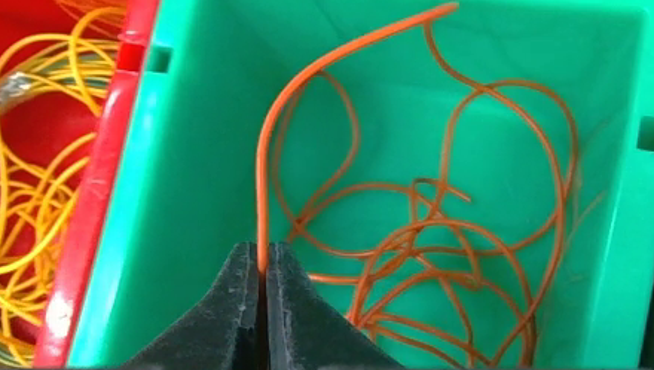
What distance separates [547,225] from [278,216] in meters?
0.09

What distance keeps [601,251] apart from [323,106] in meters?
0.11

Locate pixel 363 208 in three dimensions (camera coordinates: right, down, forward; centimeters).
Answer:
(1.2, 0.8, 21.9)

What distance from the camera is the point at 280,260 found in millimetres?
128

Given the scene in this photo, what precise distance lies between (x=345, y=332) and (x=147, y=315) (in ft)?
0.28

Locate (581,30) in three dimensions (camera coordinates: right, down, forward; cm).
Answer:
(5.6, -3.4, 14.8)

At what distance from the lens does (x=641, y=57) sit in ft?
0.44

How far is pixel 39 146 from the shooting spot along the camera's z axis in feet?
0.81

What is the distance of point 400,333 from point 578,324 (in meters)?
0.08

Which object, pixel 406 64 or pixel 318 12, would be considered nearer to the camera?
pixel 318 12

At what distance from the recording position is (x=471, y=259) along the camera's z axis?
204 millimetres

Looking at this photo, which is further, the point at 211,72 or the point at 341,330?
the point at 211,72

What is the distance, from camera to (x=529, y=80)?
18.4 cm

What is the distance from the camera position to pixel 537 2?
0.465ft

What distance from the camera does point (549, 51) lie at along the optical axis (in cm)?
16.3

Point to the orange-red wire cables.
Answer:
(431, 253)

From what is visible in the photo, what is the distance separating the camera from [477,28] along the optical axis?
0.16 meters

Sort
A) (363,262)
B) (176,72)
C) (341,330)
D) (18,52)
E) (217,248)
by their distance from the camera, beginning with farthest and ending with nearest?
(18,52), (363,262), (217,248), (176,72), (341,330)
